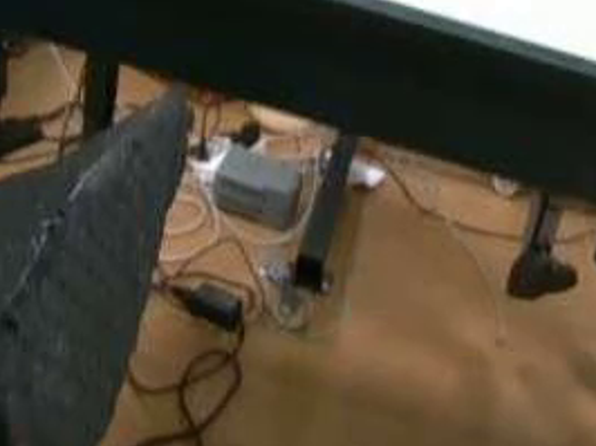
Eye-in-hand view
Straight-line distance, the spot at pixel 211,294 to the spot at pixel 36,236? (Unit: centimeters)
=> 139 cm
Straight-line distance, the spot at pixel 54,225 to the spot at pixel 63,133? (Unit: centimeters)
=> 185 cm
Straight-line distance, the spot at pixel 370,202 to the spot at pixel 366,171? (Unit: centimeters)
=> 12 cm
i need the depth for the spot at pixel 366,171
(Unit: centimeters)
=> 196 cm
